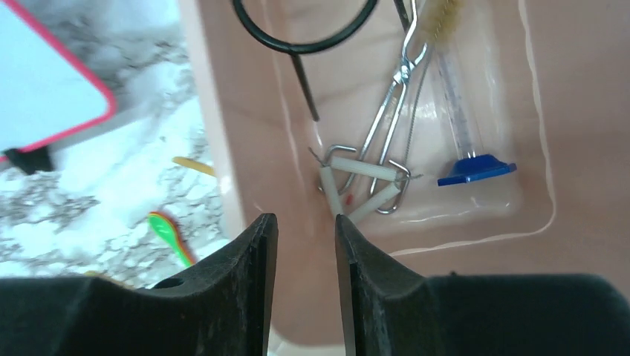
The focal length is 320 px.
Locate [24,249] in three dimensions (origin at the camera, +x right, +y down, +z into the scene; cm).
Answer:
(-33.6, 8.0, 36.6)

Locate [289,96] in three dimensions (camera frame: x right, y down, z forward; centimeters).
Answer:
(-2.3, -7.0, 27.2)

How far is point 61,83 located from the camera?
264 millimetres

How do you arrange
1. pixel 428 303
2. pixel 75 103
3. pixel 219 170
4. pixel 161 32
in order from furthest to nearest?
pixel 161 32 > pixel 75 103 > pixel 219 170 > pixel 428 303

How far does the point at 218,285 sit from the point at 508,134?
26.6 cm

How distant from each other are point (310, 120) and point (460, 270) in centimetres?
17.0

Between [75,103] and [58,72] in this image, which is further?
[75,103]

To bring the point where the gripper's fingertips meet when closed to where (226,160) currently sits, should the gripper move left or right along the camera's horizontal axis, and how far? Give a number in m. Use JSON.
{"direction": "left", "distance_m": 0.039}

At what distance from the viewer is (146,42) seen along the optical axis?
31.6cm

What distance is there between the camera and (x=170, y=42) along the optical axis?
0.312 m

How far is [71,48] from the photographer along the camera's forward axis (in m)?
0.331

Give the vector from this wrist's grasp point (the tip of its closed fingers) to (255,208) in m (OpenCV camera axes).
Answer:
(-0.028, -0.004, 0.025)

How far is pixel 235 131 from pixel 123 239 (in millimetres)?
257

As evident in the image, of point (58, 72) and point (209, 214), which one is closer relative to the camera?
point (58, 72)

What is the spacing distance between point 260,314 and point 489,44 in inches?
10.66

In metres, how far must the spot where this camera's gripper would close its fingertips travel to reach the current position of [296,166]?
0.114

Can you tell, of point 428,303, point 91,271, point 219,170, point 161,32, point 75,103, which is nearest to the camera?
point 428,303

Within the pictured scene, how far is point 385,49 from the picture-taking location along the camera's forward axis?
0.275 meters

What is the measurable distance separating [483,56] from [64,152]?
42.4 cm

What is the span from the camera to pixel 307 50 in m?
0.166

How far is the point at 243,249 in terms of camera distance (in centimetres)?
9.7

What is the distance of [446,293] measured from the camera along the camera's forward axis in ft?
0.105

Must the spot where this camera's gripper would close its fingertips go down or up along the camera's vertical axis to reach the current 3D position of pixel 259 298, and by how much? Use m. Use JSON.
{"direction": "down", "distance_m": 0.019}

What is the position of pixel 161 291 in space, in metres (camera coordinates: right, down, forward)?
(-0.031, 0.022, 0.063)

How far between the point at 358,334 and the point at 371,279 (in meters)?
0.012

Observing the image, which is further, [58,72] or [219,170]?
[58,72]

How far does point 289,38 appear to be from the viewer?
11.37 inches
